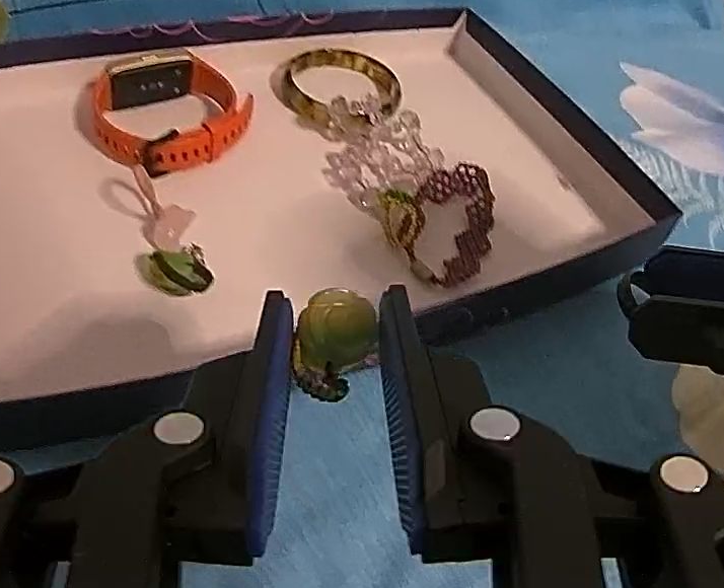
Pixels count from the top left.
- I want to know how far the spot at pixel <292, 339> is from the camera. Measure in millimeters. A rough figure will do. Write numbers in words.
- One hundred twenty-four millimetres.
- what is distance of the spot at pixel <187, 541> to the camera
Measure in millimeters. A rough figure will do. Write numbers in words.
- Seventy-five millimetres.
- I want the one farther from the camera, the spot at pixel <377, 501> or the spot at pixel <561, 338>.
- The spot at pixel <561, 338>.
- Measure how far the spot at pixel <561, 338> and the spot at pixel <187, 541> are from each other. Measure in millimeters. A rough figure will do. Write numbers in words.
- One hundred eighty-nine millimetres.
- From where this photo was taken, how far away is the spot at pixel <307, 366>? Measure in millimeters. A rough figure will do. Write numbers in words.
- One hundred twenty-seven millimetres.
